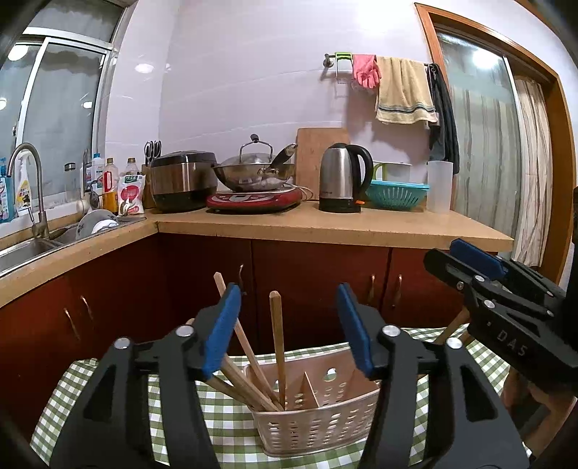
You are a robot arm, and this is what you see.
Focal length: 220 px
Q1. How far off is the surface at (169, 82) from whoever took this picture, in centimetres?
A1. 111.7 centimetres

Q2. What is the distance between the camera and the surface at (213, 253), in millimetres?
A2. 642 millimetres

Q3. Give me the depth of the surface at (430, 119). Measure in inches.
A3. 29.9 inches

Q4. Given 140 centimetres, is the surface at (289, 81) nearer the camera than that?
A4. Yes

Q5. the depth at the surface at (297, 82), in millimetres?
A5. 964 millimetres

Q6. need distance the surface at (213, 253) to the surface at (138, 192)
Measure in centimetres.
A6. 53.9 centimetres

